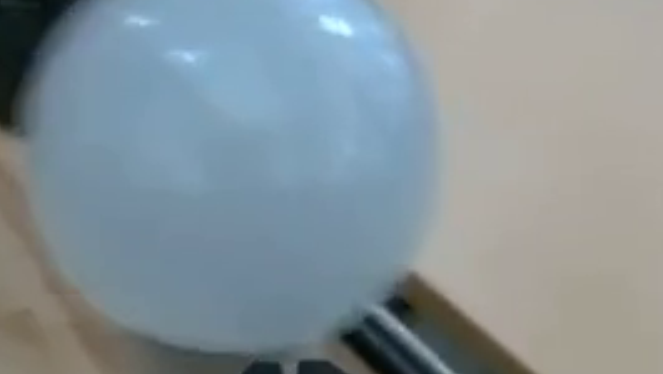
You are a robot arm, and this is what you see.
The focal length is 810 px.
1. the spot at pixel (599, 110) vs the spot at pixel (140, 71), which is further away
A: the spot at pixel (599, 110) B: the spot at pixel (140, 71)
A
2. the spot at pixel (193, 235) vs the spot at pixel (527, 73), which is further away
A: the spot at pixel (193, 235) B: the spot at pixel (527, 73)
B
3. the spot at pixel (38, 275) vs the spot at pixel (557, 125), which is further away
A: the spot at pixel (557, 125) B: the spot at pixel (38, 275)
A
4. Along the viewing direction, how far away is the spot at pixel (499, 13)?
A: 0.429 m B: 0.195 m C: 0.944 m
C
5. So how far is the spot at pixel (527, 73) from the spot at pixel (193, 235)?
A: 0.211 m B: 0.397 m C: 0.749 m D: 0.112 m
C
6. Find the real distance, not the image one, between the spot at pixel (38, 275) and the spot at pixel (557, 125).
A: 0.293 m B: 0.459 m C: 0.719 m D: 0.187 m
B
